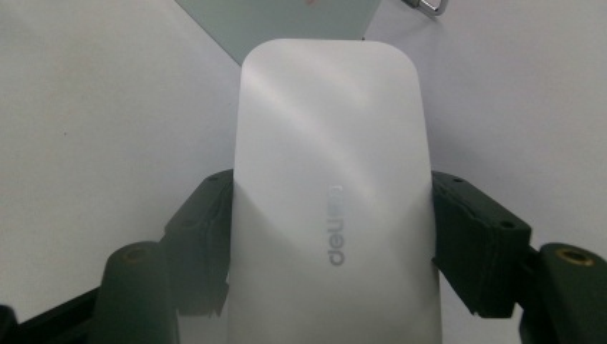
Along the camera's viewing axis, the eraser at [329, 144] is 0.090 m out.
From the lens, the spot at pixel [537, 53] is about 0.223 m away.
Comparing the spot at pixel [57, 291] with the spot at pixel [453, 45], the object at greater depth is the spot at pixel [453, 45].
